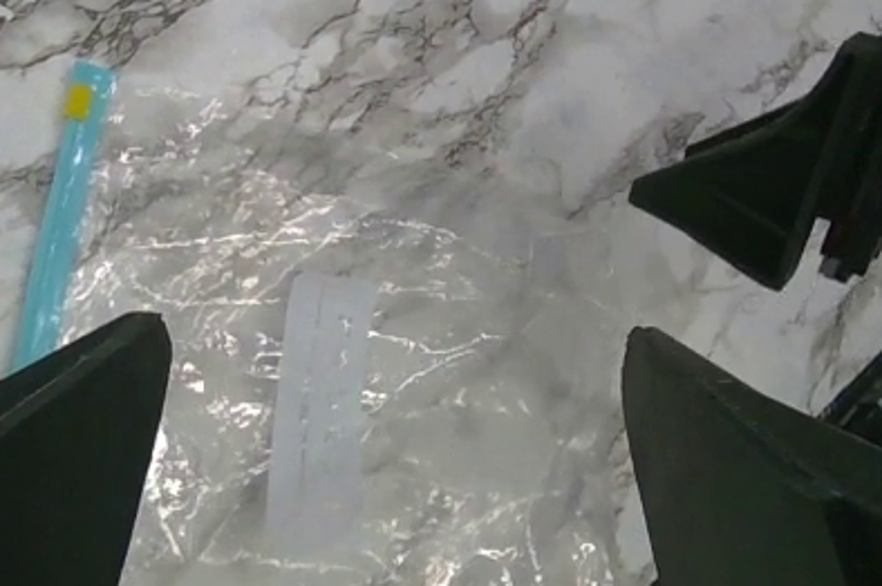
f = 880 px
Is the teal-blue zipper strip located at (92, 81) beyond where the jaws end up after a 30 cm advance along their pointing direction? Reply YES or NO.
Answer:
NO
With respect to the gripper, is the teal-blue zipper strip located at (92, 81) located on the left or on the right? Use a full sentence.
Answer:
The teal-blue zipper strip located at (92, 81) lies to the gripper's left.
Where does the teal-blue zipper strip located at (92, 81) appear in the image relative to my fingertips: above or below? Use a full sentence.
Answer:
In the image, the teal-blue zipper strip located at (92, 81) is above the fingertips.
